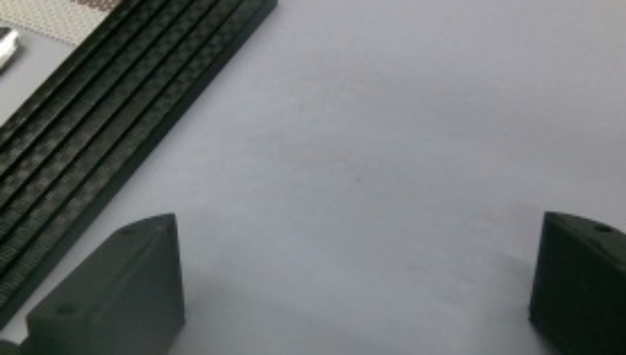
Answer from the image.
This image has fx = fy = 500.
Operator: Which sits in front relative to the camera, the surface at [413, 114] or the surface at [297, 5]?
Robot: the surface at [413, 114]
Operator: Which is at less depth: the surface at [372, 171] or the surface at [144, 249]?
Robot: the surface at [144, 249]
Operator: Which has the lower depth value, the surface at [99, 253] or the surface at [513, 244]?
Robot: the surface at [99, 253]
